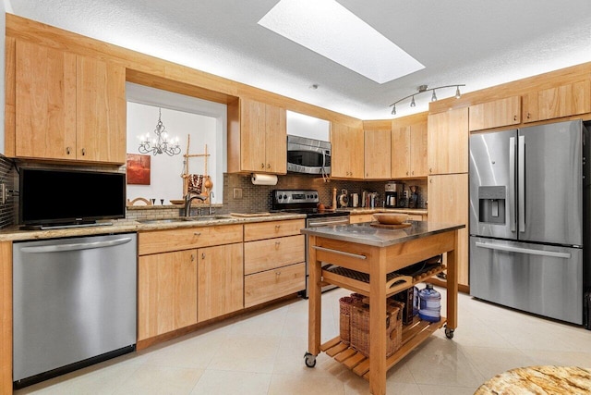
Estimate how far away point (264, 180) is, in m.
3.332
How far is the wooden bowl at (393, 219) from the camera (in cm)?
204.5
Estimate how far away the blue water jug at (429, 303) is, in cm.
228.1
